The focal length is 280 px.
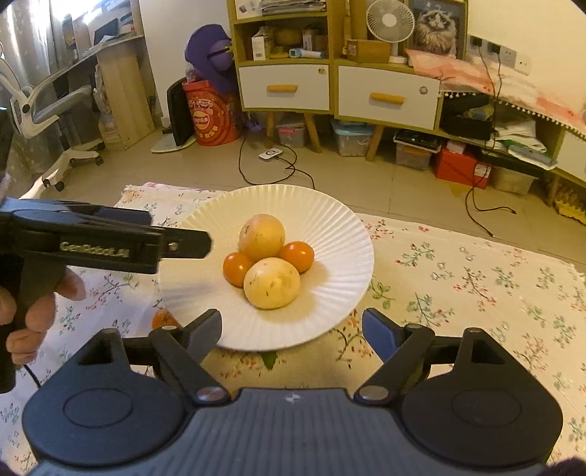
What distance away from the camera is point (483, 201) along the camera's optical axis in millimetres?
845

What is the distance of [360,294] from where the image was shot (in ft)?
0.71

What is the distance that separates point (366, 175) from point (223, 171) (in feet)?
1.86

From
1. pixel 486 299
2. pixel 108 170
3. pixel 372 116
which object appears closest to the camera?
pixel 486 299

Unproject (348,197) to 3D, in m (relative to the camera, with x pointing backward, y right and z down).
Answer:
(-0.904, 0.184, -0.138)

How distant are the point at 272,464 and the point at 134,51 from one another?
6.364 feet

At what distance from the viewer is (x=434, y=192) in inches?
35.68

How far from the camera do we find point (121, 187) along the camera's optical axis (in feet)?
3.63

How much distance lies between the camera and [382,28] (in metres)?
0.75

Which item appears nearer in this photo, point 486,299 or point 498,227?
point 486,299

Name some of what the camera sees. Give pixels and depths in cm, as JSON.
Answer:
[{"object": "white ribbed plate", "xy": [331, 219], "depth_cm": 29.5}, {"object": "large orange-tan fruit", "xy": [262, 237], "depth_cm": 26.5}, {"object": "pale yellow fruit", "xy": [272, 283], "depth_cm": 22.5}]

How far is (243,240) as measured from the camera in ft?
0.90

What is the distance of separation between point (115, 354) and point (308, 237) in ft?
0.82

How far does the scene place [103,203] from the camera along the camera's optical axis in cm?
103.4

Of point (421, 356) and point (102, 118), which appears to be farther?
point (102, 118)

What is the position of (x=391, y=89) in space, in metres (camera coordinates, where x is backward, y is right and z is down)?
(-0.803, 0.337, -0.511)

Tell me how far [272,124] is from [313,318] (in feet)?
3.45

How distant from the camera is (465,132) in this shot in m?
0.78
